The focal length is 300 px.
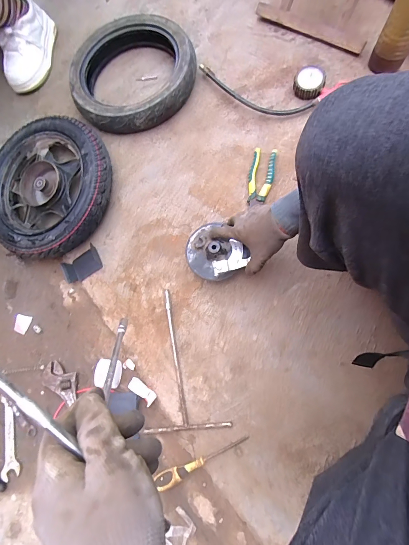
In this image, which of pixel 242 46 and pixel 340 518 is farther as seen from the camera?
pixel 242 46

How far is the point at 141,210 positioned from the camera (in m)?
0.728

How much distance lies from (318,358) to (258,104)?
0.627 metres

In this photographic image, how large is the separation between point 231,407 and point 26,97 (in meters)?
1.019

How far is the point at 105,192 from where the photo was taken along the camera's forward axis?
0.688 m

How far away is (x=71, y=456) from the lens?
205 millimetres

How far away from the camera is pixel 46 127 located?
2.382 ft

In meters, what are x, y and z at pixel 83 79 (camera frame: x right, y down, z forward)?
(-0.323, -0.514, 0.786)

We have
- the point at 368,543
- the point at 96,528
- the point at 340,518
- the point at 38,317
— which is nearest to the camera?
the point at 96,528

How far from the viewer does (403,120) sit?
206 millimetres

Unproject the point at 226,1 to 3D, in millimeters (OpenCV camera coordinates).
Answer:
(63, -772, 840)

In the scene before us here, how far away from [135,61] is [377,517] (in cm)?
108.6

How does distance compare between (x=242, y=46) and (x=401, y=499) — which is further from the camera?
(x=242, y=46)

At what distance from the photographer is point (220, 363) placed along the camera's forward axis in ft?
2.032

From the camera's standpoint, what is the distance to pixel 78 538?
0.166 meters

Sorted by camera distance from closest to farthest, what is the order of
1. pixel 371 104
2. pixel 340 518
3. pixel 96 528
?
pixel 96 528 < pixel 371 104 < pixel 340 518

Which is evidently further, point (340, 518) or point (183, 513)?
point (183, 513)

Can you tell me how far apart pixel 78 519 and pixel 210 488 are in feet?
1.696

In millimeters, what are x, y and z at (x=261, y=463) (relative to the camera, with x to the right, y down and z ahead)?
(110, 366, 564)

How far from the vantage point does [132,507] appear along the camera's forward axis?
0.581ft

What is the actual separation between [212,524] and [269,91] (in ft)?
3.235

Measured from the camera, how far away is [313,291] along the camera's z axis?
2.025 feet

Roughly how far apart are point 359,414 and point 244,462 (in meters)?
0.235
